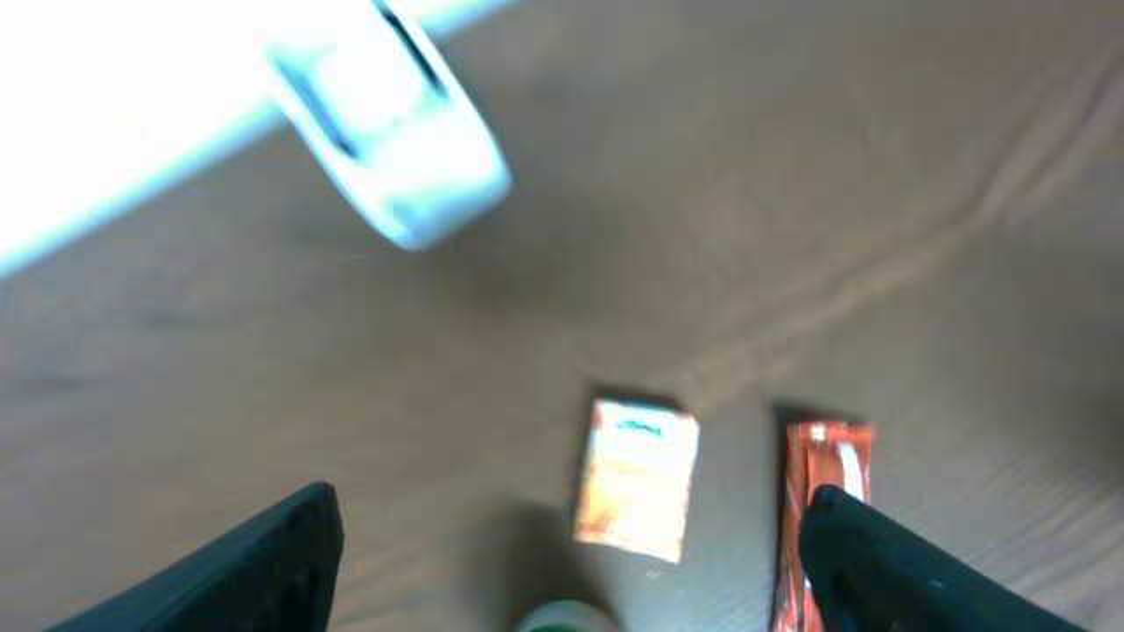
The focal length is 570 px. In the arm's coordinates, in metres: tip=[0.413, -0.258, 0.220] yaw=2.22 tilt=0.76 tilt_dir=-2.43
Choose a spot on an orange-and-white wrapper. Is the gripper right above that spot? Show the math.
Orange-and-white wrapper: at (634, 499)
Spot straight below the gripper: (587, 502)
Gap right in the picture ≈ 0.024 m
Gap up in the picture ≈ 0.002 m
Picture right, in the arm's axes = (cos(yaw), sin(yaw)) = (cos(2.22), sin(2.22)) = (-0.605, 0.797)
Picture up, in the arm's axes = (-sin(yaw), cos(yaw)) = (-0.797, -0.605)
Move = gap right × picture right + gap up × picture up = 0.024 × (-0.605, 0.797) + 0.002 × (-0.797, -0.605) = (-0.016, 0.018) m
New position = tip + move = (0.413, -0.258) + (-0.016, 0.018) = (0.397, -0.240) m
Distance to move = √((-0.016)² + 0.018²) = 0.024 m
Lined up (within 0.02 m)? 0.024 ≥ 0.02, so no
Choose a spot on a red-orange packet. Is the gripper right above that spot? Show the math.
Red-orange packet: at (829, 445)
Spot straight below the gripper: (587, 502)
Gap right in the picture ≈ 0.124 m
Gap up in the picture ≈ 0.029 m
Picture right, in the arm's axes = (cos(yaw), sin(yaw)) = (cos(2.22), sin(2.22)) = (-0.605, 0.797)
Picture up, in the arm's axes = (-sin(yaw), cos(yaw)) = (-0.797, -0.605)
Move = gap right × picture right + gap up × picture up = 0.124 × (-0.605, 0.797) + 0.029 × (-0.797, -0.605) = (-0.098, 0.081) m
New position = tip + move = (0.413, -0.258) + (-0.098, 0.081) = (0.315, -0.177) m
Distance to move = √((-0.098)² + 0.081²) = 0.127 m
Lined up (within 0.02 m)? 0.127 ≥ 0.02, so no
